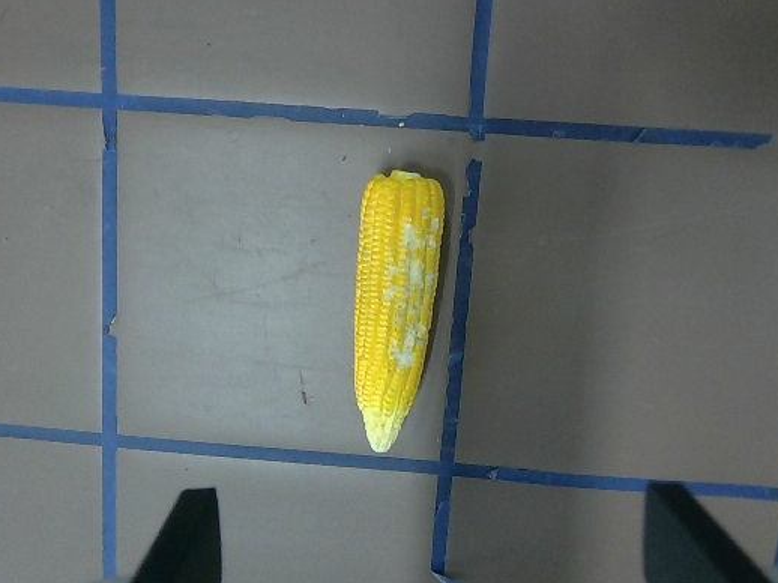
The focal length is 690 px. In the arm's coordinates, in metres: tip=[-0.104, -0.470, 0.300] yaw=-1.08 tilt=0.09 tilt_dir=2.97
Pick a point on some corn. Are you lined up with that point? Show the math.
Corn: pixel (403, 205)
Spot straight below the gripper: (417, 268)
Error right in the image ≈ -0.008 m
Error up in the image ≈ 0.037 m
Image right, in the arm's axes = (cos(yaw), sin(yaw)) = (cos(-1.08), sin(-1.08)) = (0.471, -0.882)
Image up, in the arm's axes = (-sin(yaw), cos(yaw)) = (0.882, 0.471)
Move = error right · image right + error up · image up = -0.008 · (0.471, -0.882) + 0.037 · (0.882, 0.471) = (0.029, 0.024) m
New position = tip + move = (-0.104, -0.470) + (0.029, 0.024) = (-0.075, -0.446) m
Distance to move = √(0.029² + 0.024²) = 0.038 m
Lined up (within 0.02 m)? 0.038 ≥ 0.02, so no
